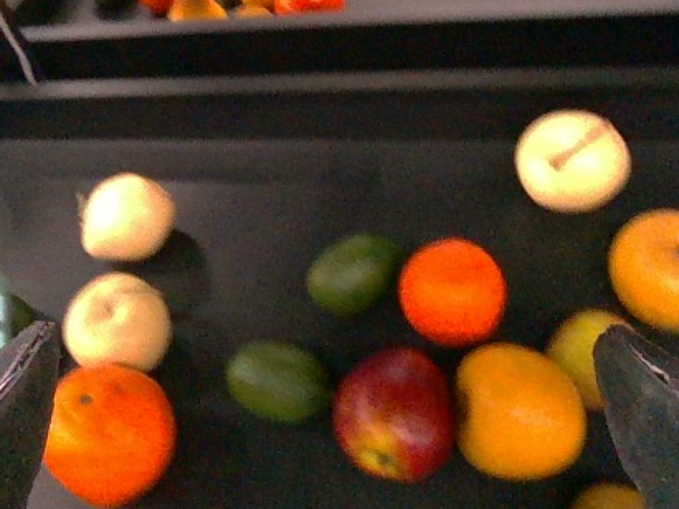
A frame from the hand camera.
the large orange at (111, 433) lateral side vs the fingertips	Left
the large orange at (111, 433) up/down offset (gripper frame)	Down by 11.2 in
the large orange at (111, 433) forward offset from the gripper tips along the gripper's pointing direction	8.9 in
